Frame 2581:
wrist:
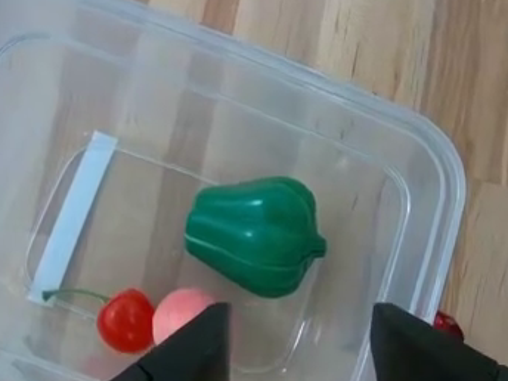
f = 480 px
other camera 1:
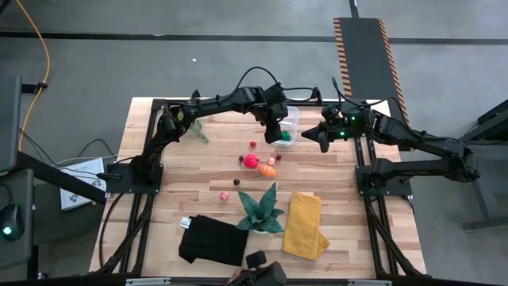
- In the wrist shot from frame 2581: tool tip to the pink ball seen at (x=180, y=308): 94 millimetres.
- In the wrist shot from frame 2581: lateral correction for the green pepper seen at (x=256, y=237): Left.
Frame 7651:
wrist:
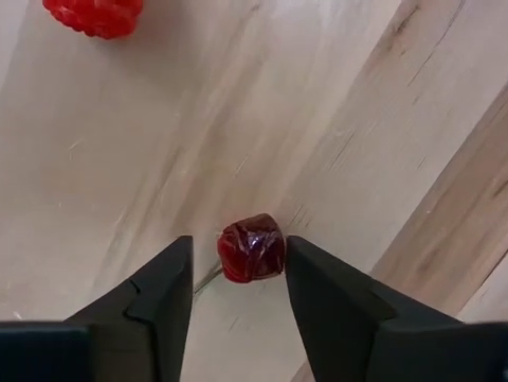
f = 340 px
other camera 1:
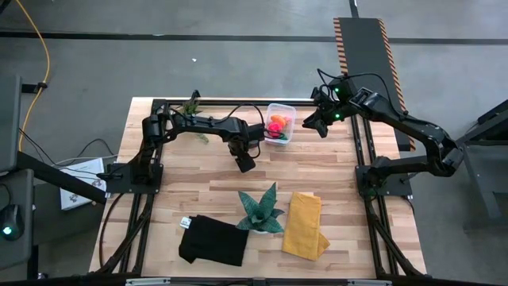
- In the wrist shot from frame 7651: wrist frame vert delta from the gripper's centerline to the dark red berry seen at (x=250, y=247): Up by 5 millimetres.
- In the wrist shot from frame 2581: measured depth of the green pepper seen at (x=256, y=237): 184 millimetres.
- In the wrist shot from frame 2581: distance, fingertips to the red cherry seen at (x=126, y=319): 111 millimetres.
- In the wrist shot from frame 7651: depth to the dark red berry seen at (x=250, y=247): 104 millimetres.
